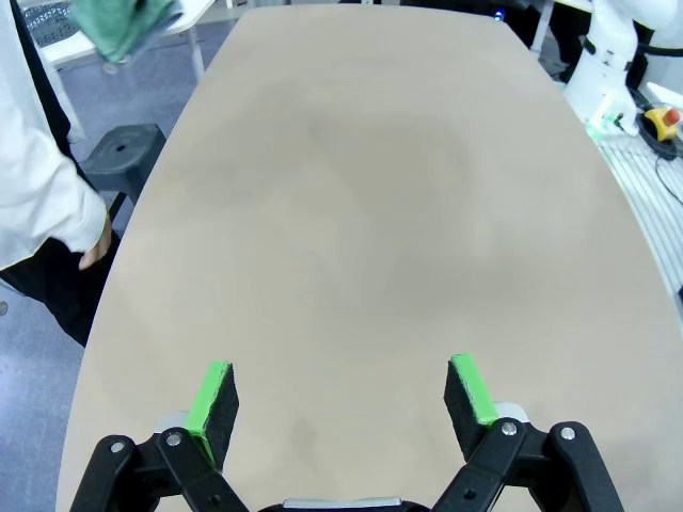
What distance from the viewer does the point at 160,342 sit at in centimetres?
29.8

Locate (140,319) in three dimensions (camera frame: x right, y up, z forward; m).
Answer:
(-0.177, -0.050, 0.309)

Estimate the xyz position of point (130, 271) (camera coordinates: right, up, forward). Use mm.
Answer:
(-204, -8, 339)

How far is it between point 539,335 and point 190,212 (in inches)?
14.04

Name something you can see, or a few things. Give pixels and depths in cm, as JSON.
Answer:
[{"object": "stool", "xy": [123, 149], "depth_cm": 116.4}]

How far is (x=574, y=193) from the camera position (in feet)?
1.318

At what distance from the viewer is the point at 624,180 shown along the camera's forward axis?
2.050 feet

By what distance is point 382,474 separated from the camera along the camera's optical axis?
243 mm

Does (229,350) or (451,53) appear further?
(451,53)

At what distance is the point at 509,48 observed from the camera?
0.628 metres

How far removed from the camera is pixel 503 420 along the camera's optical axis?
0.300 ft

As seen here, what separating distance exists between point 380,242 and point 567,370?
0.206 metres

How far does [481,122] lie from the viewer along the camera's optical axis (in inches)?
18.63

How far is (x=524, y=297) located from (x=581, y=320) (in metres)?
0.063

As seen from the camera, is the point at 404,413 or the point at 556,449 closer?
the point at 556,449

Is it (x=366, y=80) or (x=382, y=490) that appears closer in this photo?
(x=382, y=490)

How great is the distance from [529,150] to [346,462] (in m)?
0.420

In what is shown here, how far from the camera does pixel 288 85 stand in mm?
517
